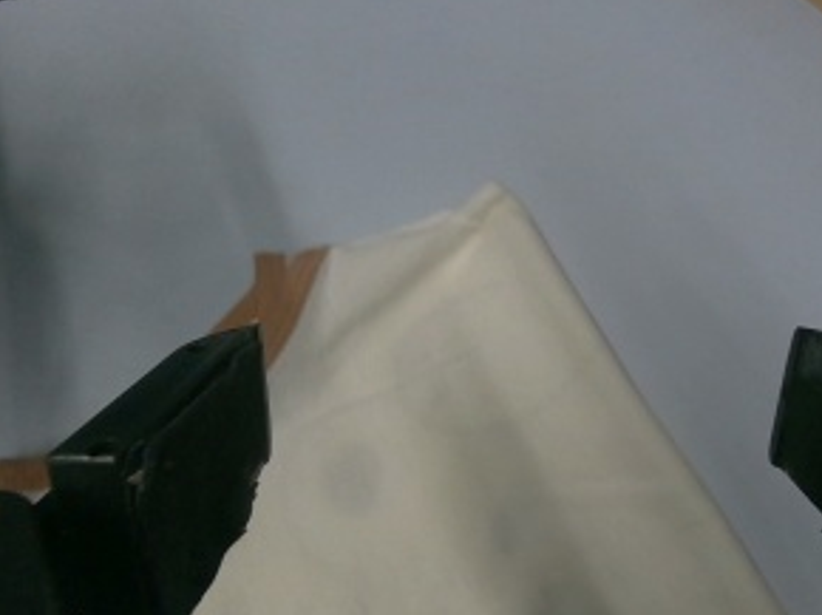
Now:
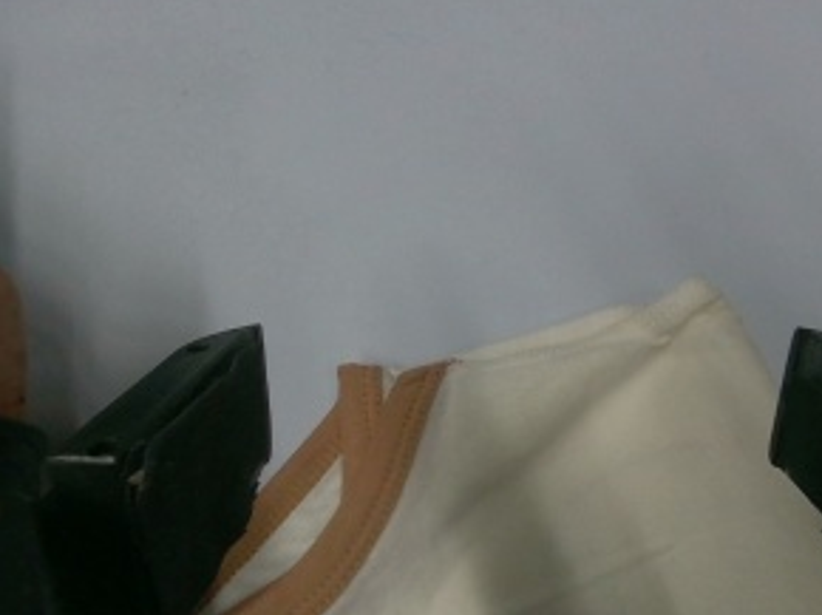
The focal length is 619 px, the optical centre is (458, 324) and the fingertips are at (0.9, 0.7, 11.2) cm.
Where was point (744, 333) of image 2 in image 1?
[527, 217]
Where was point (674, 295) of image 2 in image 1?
[480, 193]
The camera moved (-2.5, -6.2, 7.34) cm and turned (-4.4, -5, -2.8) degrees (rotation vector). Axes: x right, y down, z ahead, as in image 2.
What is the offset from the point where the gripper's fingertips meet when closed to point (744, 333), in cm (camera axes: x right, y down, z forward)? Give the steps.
Same point in image 1: (527, 217)
Lens distortion: small
Corrected for the turn = (527, 217) rotated by (4.4, 5, 2.8) degrees = (591, 170)
Parallax in y = 170 - 333 = -163 px
Pixels from centre = 170 - 324 = -154 px
Depth = (focal length · move down - pixels from centre · move ahead) / parallax = (619 · (-6.2) - (-154) · 7.34) / (-163) = (-3837.8 - (-1130.36)) / (-163) = -2707.44 / (-163) = 16.6 cm
Right of the camera = (x - centre x) · depth / focal length = (744 - 458) · 16.6 / 619 = 7.7 cm
Down from the camera = (y - centre y) · depth / focal length = (333 - 324) · 16.6 / 619 = 0.2 cm
Offset = (right, down, depth) - fingertips = (7.7, 0.2, 16.6) - (0.9, 0.7, 11.2) = (6.8, -0.5, 5.4) cm
Would the fingertips close on that exact spot? no
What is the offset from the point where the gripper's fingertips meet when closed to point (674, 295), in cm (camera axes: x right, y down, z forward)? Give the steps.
Same point in image 1: (480, 193)
Lens distortion: small
Corrected for the turn = (480, 193) rotated by (4.4, 5, 2.8) degrees = (543, 144)
Parallax in y = 144 - 295 = -151 px
Pixels from centre = 144 - 324 = -180 px
Depth = (focal length · move down - pixels from centre · move ahead) / parallax = (619 · (-6.2) - (-180) · 7.34) / (-151) = (-3837.8 - (-1321.2)) / (-151) = -2516.6 / (-151) = 16.7 cm
Right of the camera = (x - centre x) · depth / focal length = (674 - 458) · 16.7 / 619 = 5.8 cm
Down from the camera = (y - centre y) · depth / focal length = (295 - 324) · 16.7 / 619 = -0.8 cm
Offset = (right, down, depth) - fingertips = (5.8, -0.8, 16.7) - (0.9, 0.7, 11.2) = (4.9, -1.5, 5.5) cm
Would the fingertips close on that exact spot? no
